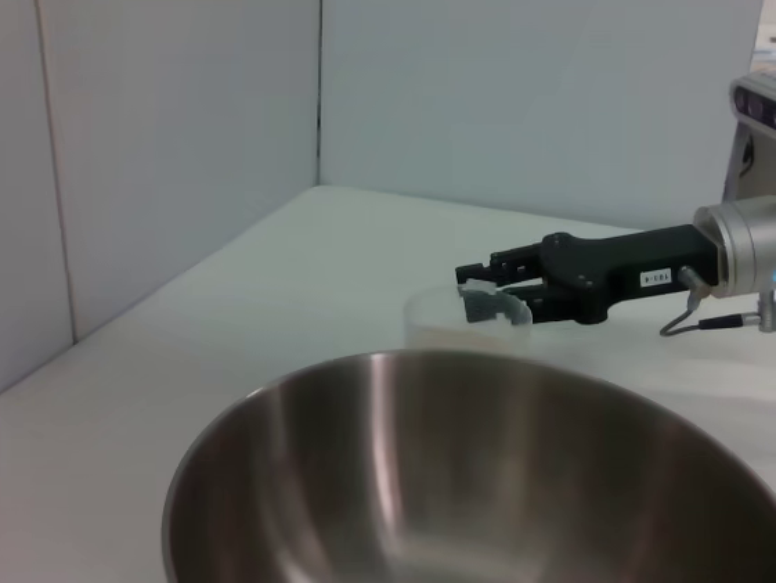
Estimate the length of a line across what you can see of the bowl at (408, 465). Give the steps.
Actual size ≈ 21.7 cm
Edge pixels: (180, 466), (744, 466)
Apparent size = 744 - 180 = 564 px
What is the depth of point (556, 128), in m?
0.797
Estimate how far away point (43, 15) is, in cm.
49.2
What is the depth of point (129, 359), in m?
0.565
